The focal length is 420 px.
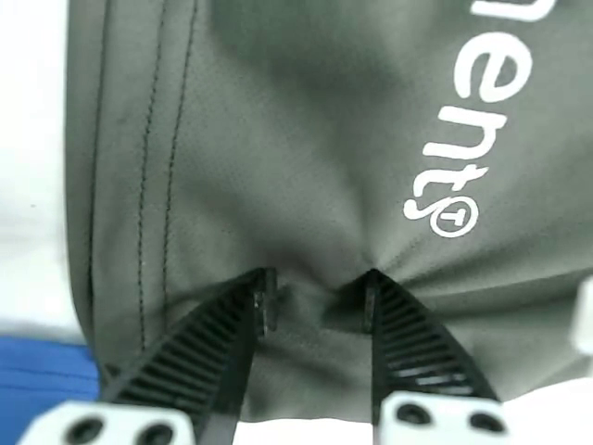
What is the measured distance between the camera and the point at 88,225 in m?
0.109

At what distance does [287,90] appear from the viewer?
97 mm

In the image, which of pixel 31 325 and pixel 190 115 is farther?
pixel 31 325

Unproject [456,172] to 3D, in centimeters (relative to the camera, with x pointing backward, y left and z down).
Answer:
(-10.7, -4.1, -1.3)

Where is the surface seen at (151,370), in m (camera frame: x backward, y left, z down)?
(-0.085, 0.029, 0.030)

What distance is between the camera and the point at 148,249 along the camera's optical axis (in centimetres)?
11.1

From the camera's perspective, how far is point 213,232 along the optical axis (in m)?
0.112

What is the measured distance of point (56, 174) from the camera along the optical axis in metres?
0.109

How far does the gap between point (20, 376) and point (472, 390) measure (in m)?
0.129

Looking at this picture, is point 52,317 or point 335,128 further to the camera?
point 52,317

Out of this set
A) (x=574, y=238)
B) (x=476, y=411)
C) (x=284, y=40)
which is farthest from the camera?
(x=574, y=238)

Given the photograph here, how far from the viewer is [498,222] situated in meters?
0.115

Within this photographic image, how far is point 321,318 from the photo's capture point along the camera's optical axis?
12.6 cm

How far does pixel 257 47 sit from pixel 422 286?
0.079 meters

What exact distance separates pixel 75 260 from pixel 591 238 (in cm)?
15.1

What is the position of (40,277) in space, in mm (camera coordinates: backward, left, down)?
(-122, 74, 16)

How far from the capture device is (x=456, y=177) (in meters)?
0.108

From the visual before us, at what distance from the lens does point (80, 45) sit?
0.092 metres

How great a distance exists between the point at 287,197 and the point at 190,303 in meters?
0.044

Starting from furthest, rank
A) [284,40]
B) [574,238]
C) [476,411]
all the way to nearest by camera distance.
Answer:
[574,238] → [284,40] → [476,411]

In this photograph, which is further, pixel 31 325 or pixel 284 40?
pixel 31 325
